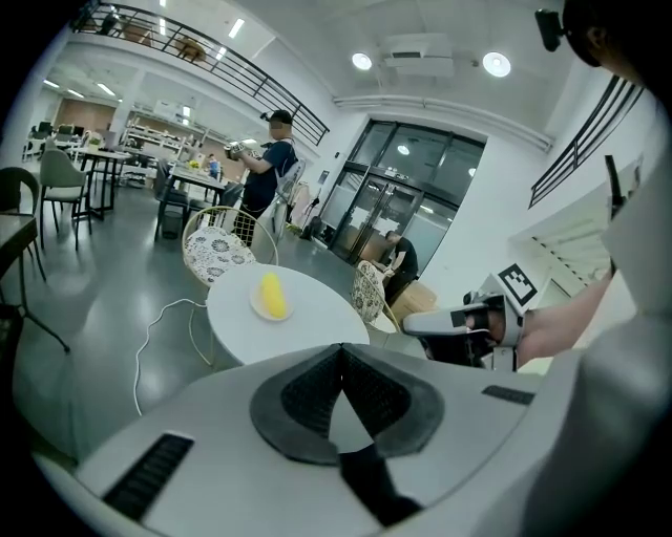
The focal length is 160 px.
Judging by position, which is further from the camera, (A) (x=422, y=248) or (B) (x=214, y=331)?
(A) (x=422, y=248)

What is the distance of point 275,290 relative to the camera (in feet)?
1.36

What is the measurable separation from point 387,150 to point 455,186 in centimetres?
219.2

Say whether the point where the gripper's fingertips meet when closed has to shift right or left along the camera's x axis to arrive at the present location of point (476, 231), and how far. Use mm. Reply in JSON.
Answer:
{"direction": "right", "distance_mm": 2803}

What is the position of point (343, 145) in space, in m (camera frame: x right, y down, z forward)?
(0.172, -3.920, 4.363)

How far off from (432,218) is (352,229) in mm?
2145

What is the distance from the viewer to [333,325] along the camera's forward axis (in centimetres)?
48.0

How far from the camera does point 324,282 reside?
2.67m

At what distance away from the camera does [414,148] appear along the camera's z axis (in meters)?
3.59

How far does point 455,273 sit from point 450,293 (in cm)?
41.7

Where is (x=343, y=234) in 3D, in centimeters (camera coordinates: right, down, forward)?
(15.8, -96.8, 461.4)

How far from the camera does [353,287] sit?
1135mm

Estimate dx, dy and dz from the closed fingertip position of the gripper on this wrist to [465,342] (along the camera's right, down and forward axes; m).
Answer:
(0.170, 0.052, 0.065)

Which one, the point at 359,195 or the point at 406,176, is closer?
the point at 406,176

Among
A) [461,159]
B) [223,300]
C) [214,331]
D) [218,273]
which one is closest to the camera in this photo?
[214,331]

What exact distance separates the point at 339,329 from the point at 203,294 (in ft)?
3.96

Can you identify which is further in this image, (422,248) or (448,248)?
(422,248)

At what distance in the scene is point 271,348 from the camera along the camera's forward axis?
29.4cm

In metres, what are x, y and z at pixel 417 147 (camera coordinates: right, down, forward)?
(2.198, -3.354, 3.544)

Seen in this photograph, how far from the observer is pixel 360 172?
14.396 ft

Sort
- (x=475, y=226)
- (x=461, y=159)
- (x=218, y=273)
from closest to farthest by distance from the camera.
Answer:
(x=218, y=273) → (x=475, y=226) → (x=461, y=159)

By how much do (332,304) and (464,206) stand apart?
3726mm

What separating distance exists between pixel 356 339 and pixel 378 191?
4485 mm

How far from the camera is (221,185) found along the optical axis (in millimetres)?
1573

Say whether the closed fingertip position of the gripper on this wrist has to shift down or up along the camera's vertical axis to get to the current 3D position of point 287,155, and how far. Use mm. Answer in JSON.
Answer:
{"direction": "up", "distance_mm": 995}

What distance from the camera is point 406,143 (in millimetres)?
3684

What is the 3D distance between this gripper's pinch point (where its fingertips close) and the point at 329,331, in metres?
0.36
